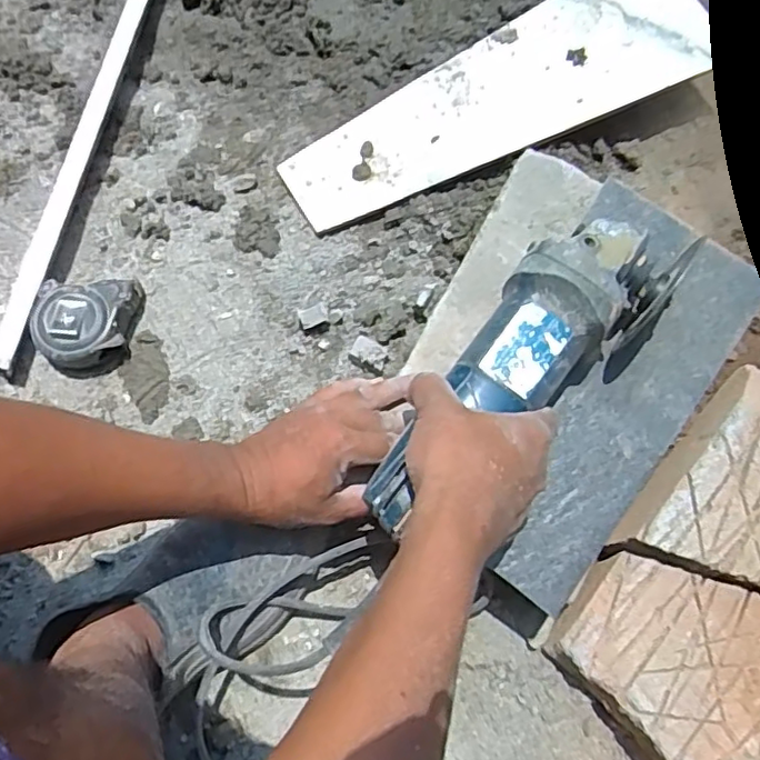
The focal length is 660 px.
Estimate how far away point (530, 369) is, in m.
0.396
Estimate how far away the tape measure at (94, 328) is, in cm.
55.3
